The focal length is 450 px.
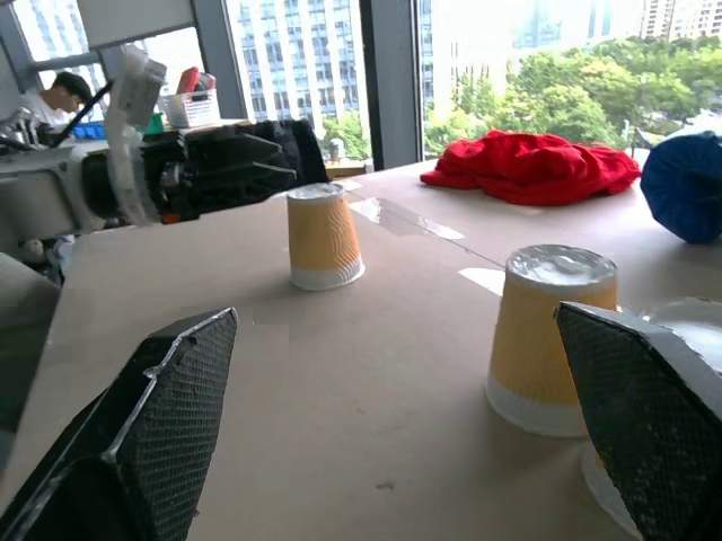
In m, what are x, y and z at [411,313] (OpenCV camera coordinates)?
(0.045, 0.035, 0.357)

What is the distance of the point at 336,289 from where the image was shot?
41.2cm

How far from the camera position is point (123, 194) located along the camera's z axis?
296mm

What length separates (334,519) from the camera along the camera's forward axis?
8.09 inches

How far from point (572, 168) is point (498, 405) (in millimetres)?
394

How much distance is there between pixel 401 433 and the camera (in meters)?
0.248

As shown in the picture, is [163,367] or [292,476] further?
[292,476]

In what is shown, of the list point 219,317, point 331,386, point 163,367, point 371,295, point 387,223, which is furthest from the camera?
point 387,223

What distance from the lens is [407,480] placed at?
219mm

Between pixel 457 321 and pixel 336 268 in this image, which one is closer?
pixel 457 321

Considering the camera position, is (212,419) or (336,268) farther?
(336,268)

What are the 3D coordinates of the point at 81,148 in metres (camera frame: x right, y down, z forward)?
(-0.198, -0.088, 0.319)

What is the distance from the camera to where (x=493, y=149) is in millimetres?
600

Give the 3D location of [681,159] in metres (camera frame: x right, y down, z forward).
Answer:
(0.280, -0.095, 0.377)

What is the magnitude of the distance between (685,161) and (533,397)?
0.939 feet

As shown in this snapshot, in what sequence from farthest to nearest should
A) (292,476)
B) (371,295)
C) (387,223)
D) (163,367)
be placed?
(387,223) > (371,295) > (292,476) > (163,367)

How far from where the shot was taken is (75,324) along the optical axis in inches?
16.43

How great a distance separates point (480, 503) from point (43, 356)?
0.364 metres

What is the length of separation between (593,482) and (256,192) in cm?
27.2

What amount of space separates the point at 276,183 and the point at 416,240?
0.205m

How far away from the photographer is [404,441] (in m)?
0.241

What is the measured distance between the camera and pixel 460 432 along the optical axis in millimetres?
242

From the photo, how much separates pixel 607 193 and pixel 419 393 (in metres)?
0.440
